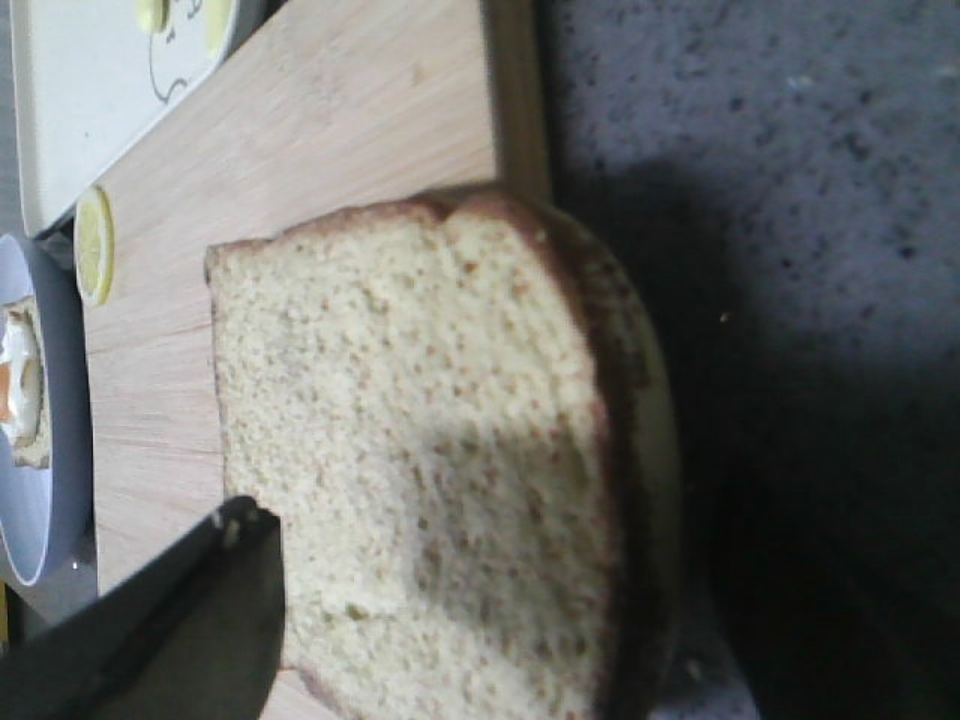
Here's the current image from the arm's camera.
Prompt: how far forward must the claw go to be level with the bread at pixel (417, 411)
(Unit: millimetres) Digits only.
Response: 29

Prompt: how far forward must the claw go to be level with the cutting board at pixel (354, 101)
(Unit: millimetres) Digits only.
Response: 100

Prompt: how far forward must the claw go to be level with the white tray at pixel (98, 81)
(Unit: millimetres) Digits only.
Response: 328

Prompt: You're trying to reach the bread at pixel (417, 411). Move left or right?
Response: left

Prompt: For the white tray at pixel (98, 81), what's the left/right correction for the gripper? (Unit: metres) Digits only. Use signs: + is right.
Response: -0.210

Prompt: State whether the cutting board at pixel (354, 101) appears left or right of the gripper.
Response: left

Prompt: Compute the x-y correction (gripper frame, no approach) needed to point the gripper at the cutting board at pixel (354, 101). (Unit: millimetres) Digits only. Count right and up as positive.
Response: -34, 62

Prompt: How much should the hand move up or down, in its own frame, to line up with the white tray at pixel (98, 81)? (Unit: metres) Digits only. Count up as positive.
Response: 0.062

